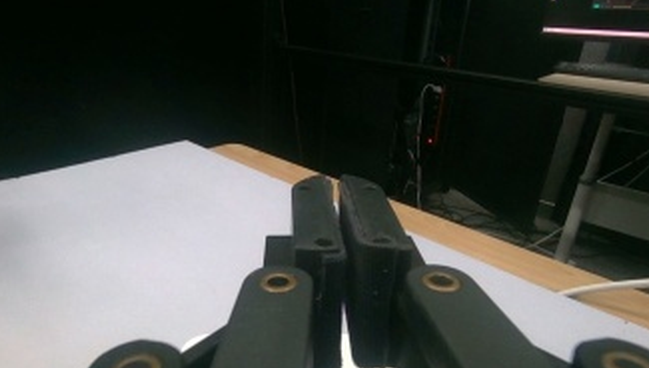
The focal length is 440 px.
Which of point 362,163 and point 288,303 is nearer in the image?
point 288,303

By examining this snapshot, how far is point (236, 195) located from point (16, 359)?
0.296 m

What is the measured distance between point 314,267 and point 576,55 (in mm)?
1833

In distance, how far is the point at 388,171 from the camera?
178.5cm

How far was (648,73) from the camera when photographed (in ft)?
4.005

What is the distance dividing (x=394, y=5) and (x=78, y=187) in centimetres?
126.6

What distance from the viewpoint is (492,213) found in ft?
6.815

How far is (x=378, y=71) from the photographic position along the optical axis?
119.4 cm

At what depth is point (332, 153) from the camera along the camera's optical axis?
65.71 inches

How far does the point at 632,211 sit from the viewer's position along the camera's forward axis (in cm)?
154.6

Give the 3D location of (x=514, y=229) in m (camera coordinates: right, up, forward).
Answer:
(0.821, -0.196, 1.967)

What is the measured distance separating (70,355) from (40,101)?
737 millimetres

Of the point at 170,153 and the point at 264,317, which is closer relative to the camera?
the point at 264,317

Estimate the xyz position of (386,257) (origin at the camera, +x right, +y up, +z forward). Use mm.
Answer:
(11, -13, 77)

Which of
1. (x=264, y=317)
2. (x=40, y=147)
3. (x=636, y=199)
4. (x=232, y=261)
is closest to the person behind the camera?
(x=264, y=317)

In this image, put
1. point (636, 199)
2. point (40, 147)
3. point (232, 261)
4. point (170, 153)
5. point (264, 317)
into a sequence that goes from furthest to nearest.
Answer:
point (636, 199), point (40, 147), point (170, 153), point (232, 261), point (264, 317)

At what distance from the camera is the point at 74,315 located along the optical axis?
299 mm

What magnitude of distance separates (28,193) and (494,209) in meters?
1.943

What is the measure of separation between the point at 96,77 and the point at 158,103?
169mm

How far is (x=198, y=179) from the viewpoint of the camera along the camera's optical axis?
56.0cm

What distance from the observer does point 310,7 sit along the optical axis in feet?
4.612

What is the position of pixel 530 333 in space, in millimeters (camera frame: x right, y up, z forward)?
(154, -113, 341)

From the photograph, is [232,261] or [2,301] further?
[232,261]
